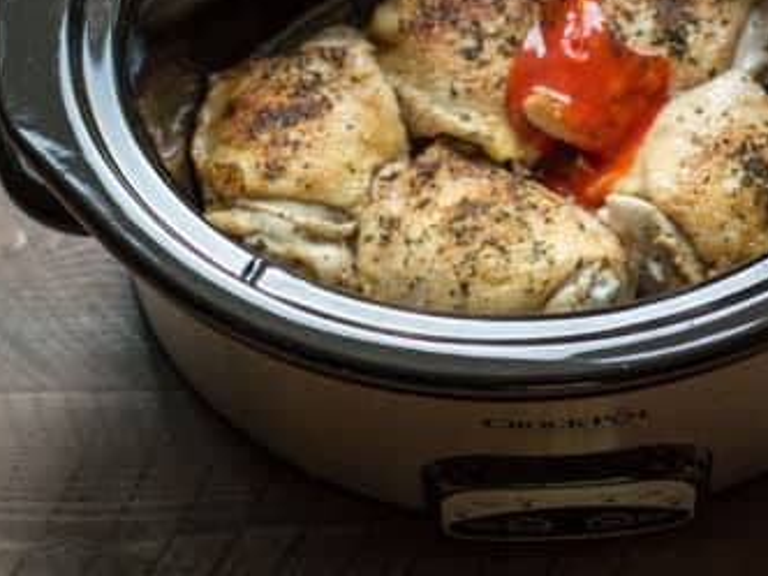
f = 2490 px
<question>the depth at the white slow cooker base (cm)?</question>
<answer>Roughly 87.1 cm</answer>
<question>How far is the white slow cooker base near 614,422 located from the chicken thigh near 482,241 (cm)?</question>
<answer>Roughly 10.1 cm</answer>
<question>I'd like the distance from the camera to the spot at pixel 102,438. Give it in cm.</question>
<answer>Roughly 99.8 cm</answer>
<question>Tell me how far it is between the spot at pixel 445,209 and the spot at pixel 697,128. Give it in cm.</question>
<answer>Roughly 10.5 cm</answer>
<question>Say the depth of the chicken thigh near 482,241. Give it in cm.</question>
<answer>Roughly 93.8 cm</answer>
<question>Estimate the distance between the camera and the spot at pixel 445,209. Give it in cm.</question>
<answer>Roughly 95.7 cm</answer>
<question>Can you tell how far the spot at pixel 697,128 is from the camera (cm)?</question>
<answer>Roughly 97.5 cm</answer>
